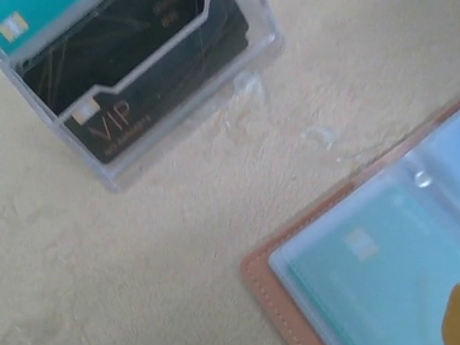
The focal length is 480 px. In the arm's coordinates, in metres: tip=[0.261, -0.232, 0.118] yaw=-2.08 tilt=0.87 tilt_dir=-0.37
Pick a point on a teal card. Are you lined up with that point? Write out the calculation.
Teal card: at (361, 272)
Spot straight below the gripper: (242, 323)
Gap right in the image ≈ 0.045 m
Gap up in the image ≈ 0.017 m
Image right, in the arm's axes = (cos(yaw), sin(yaw)) = (cos(-2.08), sin(-2.08)) = (-0.487, -0.873)
Image up, in the arm's axes = (-sin(yaw), cos(yaw)) = (0.873, -0.487)
Move = gap right × image right + gap up × image up = 0.045 × (-0.487, -0.873) + 0.017 × (0.873, -0.487) = (-0.007, -0.048) m
New position = tip + move = (0.261, -0.232) + (-0.007, -0.048) = (0.254, -0.280) m
Distance to move = √((-0.007)² + (-0.048)²) = 0.049 m
Lined up (within 0.02 m)? 0.049 ≥ 0.02, so no
